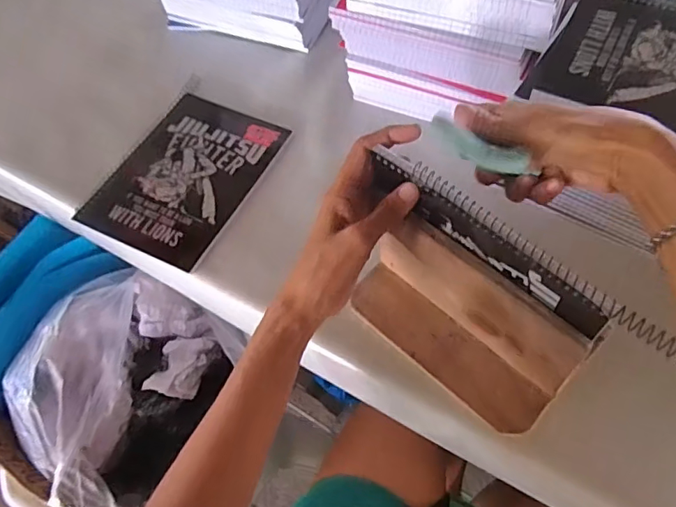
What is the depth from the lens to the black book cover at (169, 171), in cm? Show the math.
Edge pixels: (231, 109), (128, 247)
True span across the view ≈ 18.7 cm
Span in pixels = √((231 − 128)² + (247 − 109)²) = 172 px
Focal length ≈ 510 px
Depth = focal length × true span ÷ span in pixels = 510 × 18.7 ÷ 172 = 55.4 cm
